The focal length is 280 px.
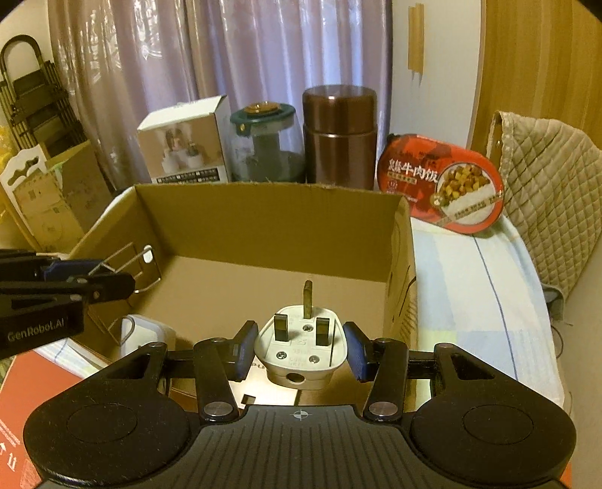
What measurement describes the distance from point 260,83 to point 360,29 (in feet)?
1.726

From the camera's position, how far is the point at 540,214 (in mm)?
401

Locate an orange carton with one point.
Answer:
(22, 394)

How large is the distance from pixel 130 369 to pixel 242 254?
11.48 inches

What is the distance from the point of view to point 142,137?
34.8 cm

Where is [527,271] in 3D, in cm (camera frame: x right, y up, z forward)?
(33.9, -1.7, 32.0)

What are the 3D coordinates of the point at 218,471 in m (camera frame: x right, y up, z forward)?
(-0.015, -0.038, 0.038)

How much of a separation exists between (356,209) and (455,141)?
1.290 feet

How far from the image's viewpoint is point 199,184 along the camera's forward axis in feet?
0.959

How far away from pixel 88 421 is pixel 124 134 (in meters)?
1.737

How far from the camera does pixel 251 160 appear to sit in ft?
1.277

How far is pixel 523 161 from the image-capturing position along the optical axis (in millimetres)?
360

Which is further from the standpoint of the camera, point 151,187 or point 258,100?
point 258,100

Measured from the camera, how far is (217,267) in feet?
1.230

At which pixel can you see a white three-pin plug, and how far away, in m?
(297,357), 0.114 m

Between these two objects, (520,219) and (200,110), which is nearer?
(200,110)

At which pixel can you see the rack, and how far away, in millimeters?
[139, 267], 340 millimeters

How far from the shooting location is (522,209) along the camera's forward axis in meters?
0.407

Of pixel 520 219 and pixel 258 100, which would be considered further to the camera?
pixel 258 100

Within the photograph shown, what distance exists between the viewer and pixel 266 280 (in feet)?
1.159
